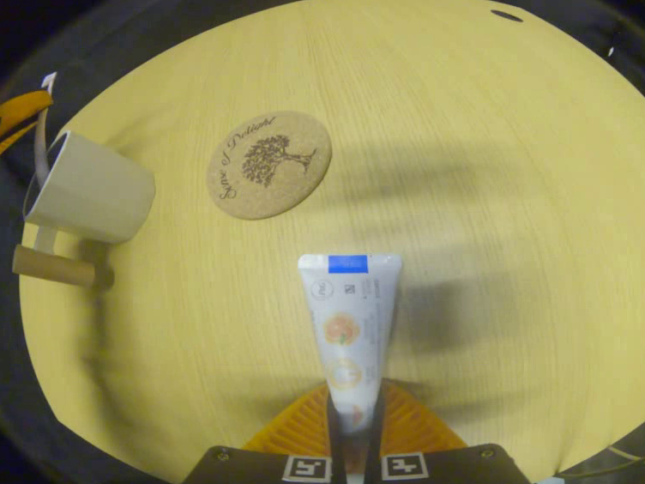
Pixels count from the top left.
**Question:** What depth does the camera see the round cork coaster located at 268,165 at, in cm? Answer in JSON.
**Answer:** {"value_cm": 15.9}

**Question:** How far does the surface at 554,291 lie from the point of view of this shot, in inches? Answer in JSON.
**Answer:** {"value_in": 4.4}

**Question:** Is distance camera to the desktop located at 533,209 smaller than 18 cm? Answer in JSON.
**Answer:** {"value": true}

